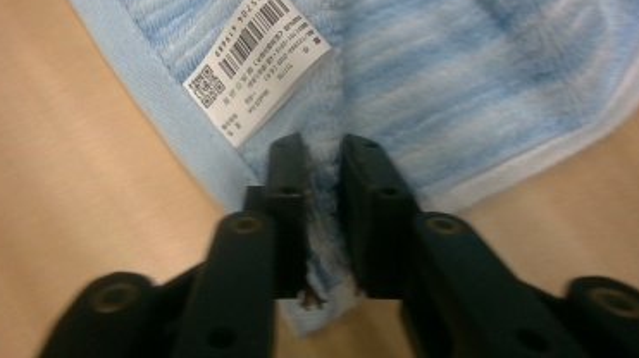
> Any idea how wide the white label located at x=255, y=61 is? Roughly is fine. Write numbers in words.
four centimetres
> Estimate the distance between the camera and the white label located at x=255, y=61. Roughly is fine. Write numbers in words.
twelve centimetres
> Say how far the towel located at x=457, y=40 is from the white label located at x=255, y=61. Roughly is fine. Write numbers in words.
seven centimetres
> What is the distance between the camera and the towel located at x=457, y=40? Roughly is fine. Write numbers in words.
twelve centimetres
